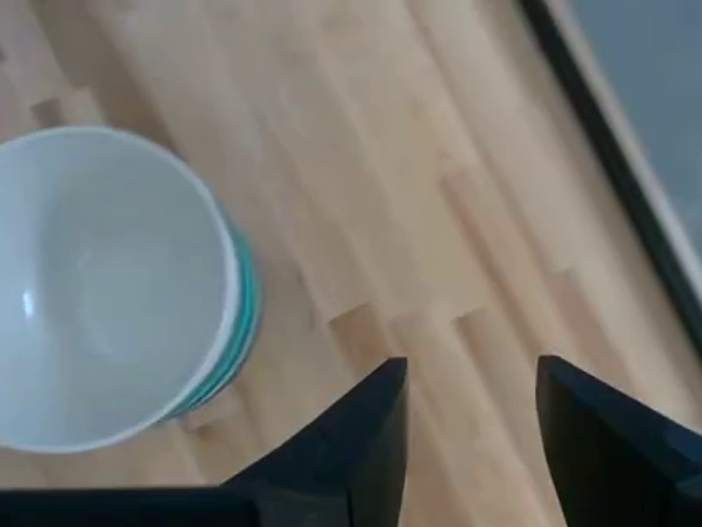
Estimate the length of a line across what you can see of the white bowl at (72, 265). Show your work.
Actual size ≈ 14.6 cm
Edges: (73, 128), (73, 450)
Size in the image = 450 − 128 = 322 px
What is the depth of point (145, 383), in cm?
25.4
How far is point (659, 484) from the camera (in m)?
0.06
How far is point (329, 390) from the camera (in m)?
0.41
